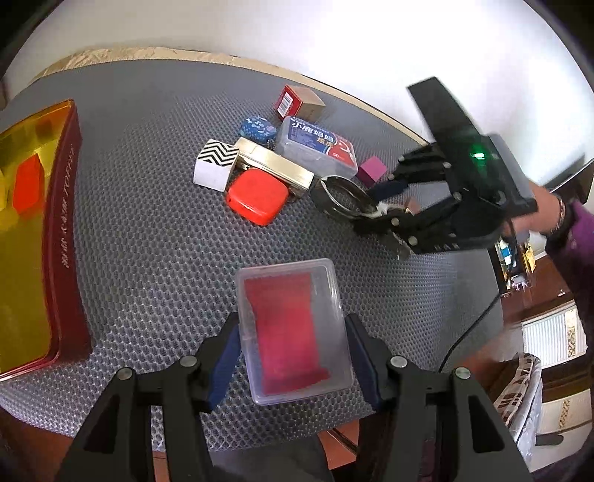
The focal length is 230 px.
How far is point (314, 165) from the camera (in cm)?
22.8
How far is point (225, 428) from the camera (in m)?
0.118
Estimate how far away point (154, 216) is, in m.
0.154
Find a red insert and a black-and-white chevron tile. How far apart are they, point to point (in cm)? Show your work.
Red insert: at (279, 300), depth ≈ 11.4 cm
Black-and-white chevron tile: at (217, 153), depth ≈ 16.6 cm
Offset across the image ≈ 12.0 cm
Depth offset = 16.6 − 11.4 = 5.2 cm
Total distance = √(offset across the image² + depth offset²) = √(12.0² + 5.2²) = 13.1 cm
